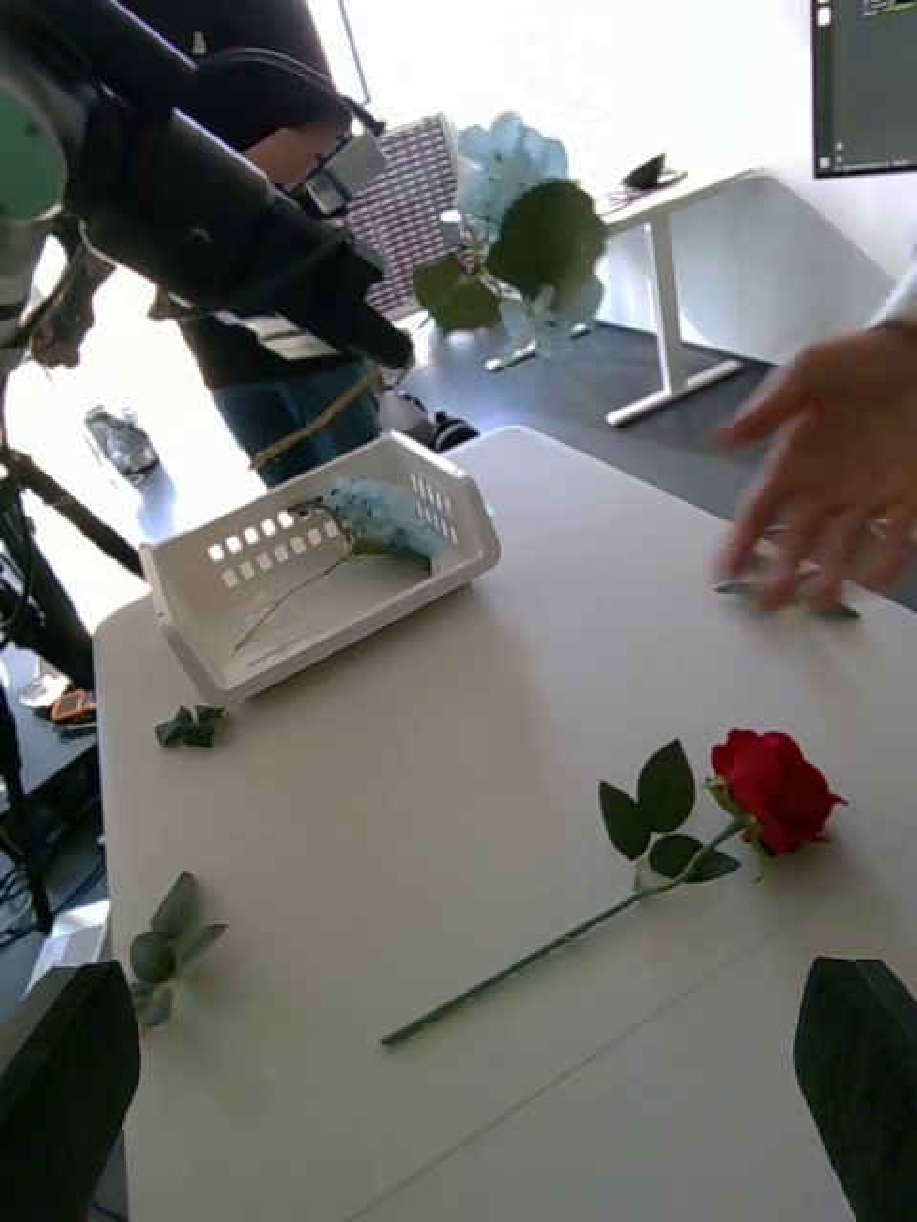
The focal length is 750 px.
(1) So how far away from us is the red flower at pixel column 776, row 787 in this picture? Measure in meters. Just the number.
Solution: 0.49
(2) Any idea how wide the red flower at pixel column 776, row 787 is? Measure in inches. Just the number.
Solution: 2
